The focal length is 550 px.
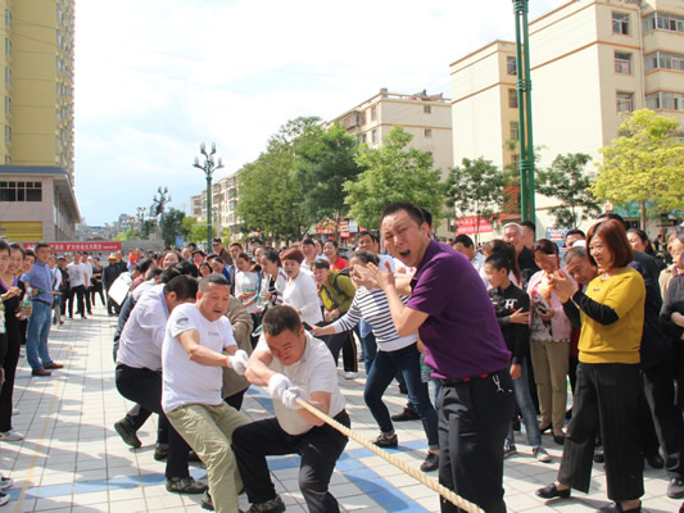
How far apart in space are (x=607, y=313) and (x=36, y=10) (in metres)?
48.9

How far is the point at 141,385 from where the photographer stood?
4.58 metres

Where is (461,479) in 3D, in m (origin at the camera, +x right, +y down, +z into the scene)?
(0.62, 1.15, 2.82)

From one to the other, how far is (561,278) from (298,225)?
141 feet

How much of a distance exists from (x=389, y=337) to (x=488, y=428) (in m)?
2.20

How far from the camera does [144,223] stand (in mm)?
78780

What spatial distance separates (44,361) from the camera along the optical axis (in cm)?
892

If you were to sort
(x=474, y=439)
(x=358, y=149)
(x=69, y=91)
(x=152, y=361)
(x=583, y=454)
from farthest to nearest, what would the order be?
(x=69, y=91) > (x=358, y=149) > (x=152, y=361) > (x=583, y=454) > (x=474, y=439)

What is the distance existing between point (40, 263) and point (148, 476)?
244 inches

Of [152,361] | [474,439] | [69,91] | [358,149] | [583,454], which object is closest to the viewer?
[474,439]

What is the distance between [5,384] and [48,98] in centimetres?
4378

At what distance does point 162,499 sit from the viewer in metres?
4.09

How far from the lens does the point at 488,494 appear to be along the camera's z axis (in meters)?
2.79

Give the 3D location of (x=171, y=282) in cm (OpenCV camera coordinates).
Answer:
(-140, 22, 447)

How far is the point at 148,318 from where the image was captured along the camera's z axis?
4.60 m

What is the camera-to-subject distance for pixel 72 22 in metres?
55.0

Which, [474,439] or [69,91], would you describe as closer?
[474,439]

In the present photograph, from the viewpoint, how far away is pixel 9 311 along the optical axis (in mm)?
5668

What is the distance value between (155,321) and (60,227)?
158 feet

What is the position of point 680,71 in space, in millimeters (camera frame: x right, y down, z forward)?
(22129, -12113, 35712)

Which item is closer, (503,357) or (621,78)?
(503,357)

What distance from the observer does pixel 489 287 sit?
519 centimetres

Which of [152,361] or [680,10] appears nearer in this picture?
[152,361]
